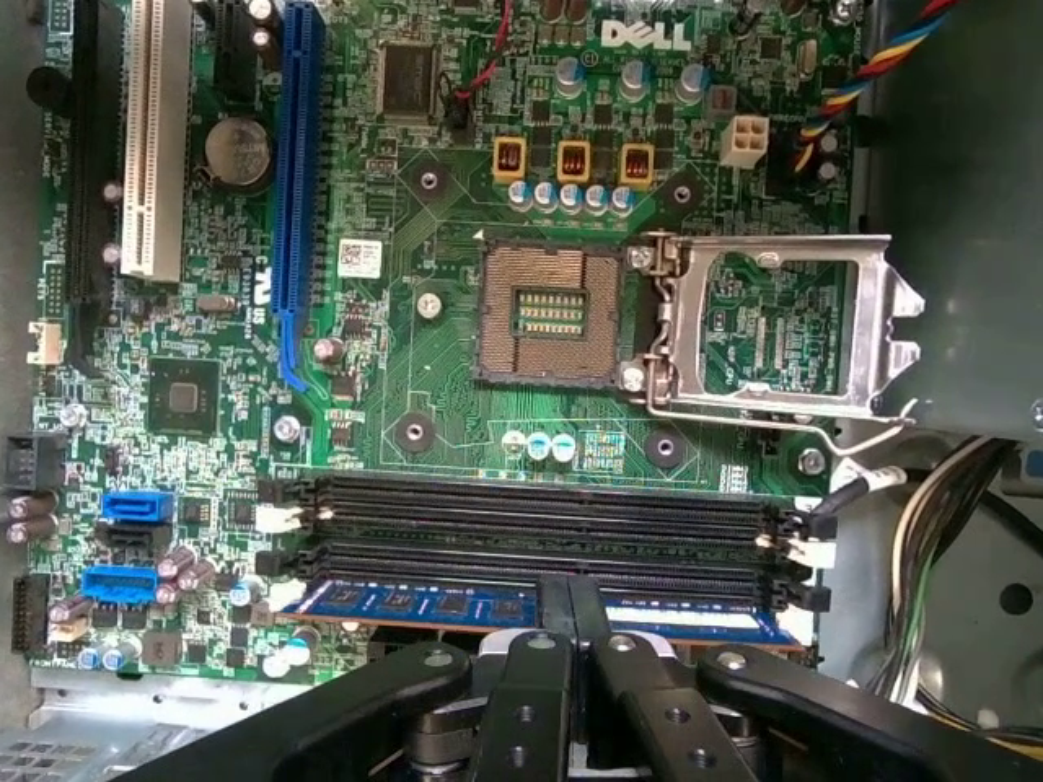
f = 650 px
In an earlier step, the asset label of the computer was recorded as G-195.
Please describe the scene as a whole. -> A green Dell motherboard is mounted inside a computer case, with its empty processor socket exposed and the metal retention frame swung open. Black memory slots run below the socket, and a black gripper is positioned at a blue memory module. Expansion slots occupy the upper left, while bundles of coloured cables lie along the right side.
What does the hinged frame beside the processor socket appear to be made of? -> It appears to be made of metal.
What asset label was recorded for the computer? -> The recorded asset label was G-195.
Planning a pinch grasp: is the open processor socket at pixel [546, 311] narrower than the 3 inches finger gap? Reply YES or NO. -> YES
What's the distance from my viewpoint to the open processor socket at pixel [546, 311]? -> 7.6 inches
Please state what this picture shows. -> The picture shows a black gripper at a blue memory module on a green computer motherboard inside a metal case.
Roughly how far is the ram at pixel [409, 605] from the open processor socket at pixel [546, 311] in the actual scene? -> 3.7 inches
